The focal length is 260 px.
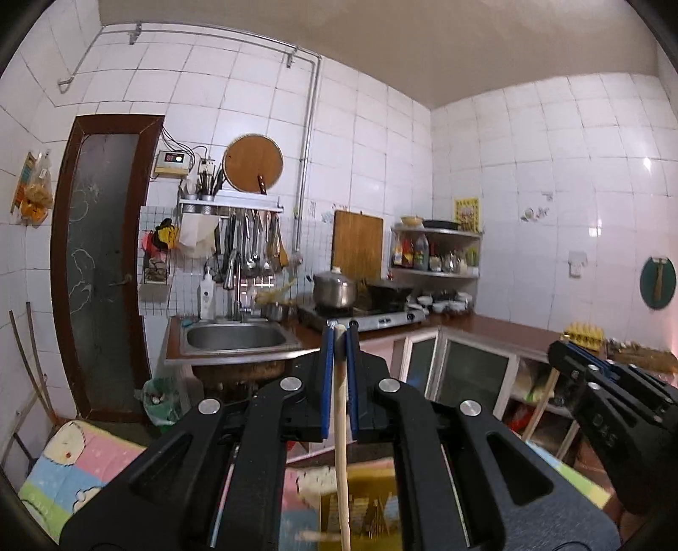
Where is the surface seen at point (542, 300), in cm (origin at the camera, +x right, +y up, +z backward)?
(144.1, -21.6, -143.8)

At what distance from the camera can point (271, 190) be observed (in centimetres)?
148.1

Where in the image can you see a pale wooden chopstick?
(341, 445)

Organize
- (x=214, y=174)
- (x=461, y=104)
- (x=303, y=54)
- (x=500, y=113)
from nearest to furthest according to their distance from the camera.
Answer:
(x=214, y=174) → (x=303, y=54) → (x=500, y=113) → (x=461, y=104)

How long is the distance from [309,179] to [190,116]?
2.854ft

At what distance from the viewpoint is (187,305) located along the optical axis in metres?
1.27

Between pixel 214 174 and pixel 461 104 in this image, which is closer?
pixel 214 174

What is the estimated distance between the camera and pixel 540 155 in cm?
138.2

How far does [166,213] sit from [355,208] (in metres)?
1.24

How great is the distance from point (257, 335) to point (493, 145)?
221.0 cm

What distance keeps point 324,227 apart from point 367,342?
820 mm

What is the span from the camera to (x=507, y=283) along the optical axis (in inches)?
66.47

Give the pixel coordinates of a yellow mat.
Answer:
[365,505]

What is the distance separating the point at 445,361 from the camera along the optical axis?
1516 mm

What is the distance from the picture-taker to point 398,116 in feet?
6.59

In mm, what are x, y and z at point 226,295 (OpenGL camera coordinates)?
(-630, -144, -1372)

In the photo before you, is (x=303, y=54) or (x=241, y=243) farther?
(x=303, y=54)

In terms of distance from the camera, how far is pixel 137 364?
43.74 inches

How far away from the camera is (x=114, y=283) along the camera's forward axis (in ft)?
3.40

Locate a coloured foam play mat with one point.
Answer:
[85,479]
